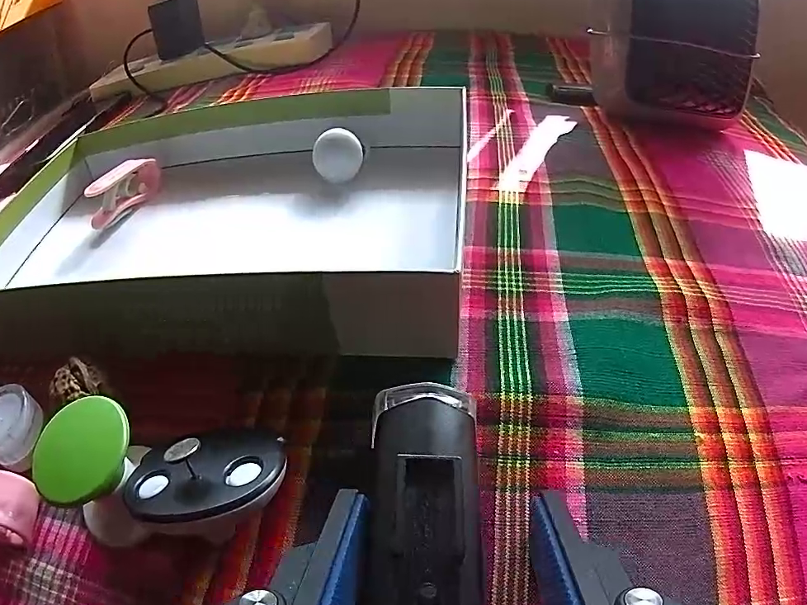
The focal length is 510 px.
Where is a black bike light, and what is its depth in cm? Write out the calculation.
Position in the image: (427, 510)
Edge pixels: (371, 519), (479, 519)
Span in pixels = 479 - 371 = 108 px
Physical span ≈ 2.3 cm
Distance from the camera = focal length × physical span / span in pixels = 510 × 2.3 / 108 = 10.9 cm
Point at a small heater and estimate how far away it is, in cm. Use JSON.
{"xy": [675, 44], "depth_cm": 23.2}
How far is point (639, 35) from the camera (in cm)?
23.2
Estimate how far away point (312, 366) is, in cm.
15.7
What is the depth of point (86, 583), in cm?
11.0
